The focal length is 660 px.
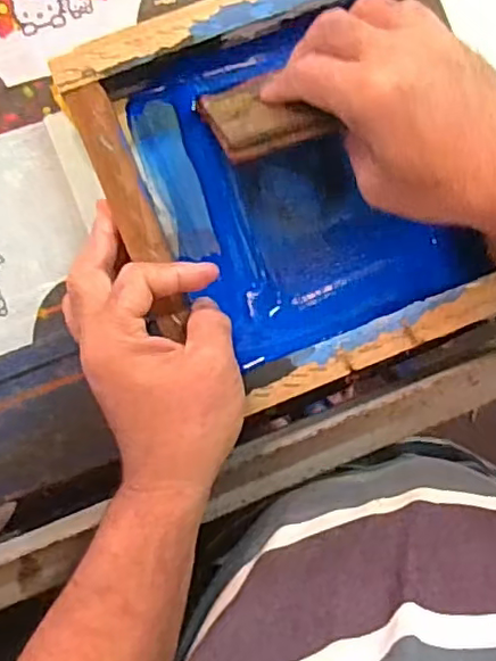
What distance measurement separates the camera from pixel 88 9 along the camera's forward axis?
1.450 feet

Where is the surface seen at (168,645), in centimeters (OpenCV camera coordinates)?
(-4.3, 17.4, 37.8)

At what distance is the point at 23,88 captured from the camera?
44.1cm

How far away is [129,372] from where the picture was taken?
0.355m

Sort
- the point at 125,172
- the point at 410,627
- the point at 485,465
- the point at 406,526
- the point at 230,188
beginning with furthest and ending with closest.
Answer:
the point at 485,465, the point at 230,188, the point at 125,172, the point at 406,526, the point at 410,627

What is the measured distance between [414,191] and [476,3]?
0.694 feet

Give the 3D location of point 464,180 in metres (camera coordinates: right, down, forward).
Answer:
(0.108, -0.075, 0.320)

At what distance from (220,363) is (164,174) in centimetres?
15.0

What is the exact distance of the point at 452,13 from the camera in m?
0.452

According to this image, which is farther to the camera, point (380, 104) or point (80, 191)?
point (80, 191)

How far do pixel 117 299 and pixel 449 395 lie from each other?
0.799 ft

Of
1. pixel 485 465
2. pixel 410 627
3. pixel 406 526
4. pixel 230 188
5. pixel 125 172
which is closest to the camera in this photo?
pixel 410 627

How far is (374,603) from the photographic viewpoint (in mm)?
328

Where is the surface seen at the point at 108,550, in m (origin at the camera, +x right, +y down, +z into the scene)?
(-0.074, 0.117, 0.362)

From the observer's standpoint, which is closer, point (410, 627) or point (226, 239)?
point (410, 627)

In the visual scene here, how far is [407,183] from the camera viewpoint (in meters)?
0.334

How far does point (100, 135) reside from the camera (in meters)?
0.398

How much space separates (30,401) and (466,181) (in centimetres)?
30.5

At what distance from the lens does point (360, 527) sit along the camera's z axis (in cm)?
37.9

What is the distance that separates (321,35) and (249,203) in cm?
12.7

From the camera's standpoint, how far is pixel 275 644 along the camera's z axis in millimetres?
335

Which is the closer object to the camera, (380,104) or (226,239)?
(380,104)

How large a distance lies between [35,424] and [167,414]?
0.139 m
